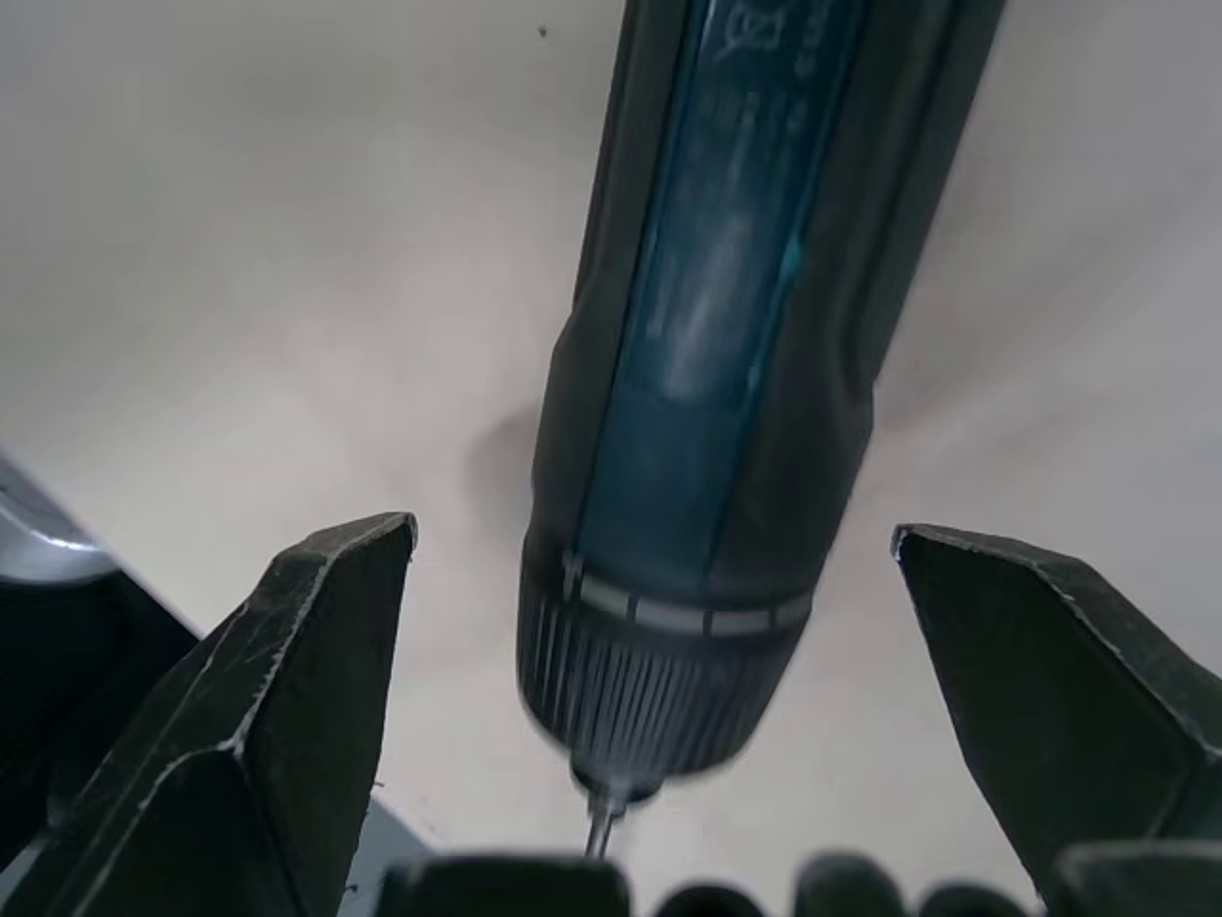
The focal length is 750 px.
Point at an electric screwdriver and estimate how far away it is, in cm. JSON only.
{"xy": [783, 132], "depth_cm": 6.5}
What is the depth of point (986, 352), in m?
0.100
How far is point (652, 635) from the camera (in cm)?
8.5
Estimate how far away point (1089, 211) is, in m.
0.092
